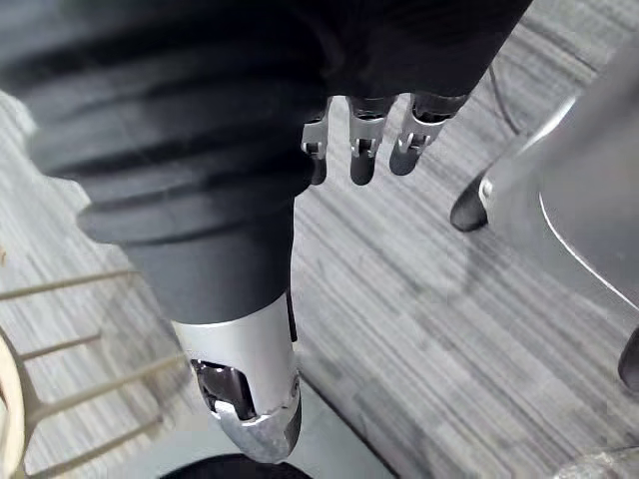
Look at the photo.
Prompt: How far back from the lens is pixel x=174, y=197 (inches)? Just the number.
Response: 2.0

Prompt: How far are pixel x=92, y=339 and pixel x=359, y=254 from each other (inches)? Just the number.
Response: 51.6

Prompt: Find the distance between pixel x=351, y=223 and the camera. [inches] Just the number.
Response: 27.1

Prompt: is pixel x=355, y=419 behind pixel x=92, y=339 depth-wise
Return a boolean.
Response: False

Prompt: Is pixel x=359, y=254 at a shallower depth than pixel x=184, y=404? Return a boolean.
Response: True

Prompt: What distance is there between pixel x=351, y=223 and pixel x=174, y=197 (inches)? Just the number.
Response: 25.6

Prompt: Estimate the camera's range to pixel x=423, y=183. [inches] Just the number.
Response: 24.0

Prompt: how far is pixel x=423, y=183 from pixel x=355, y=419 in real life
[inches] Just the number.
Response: 22.9

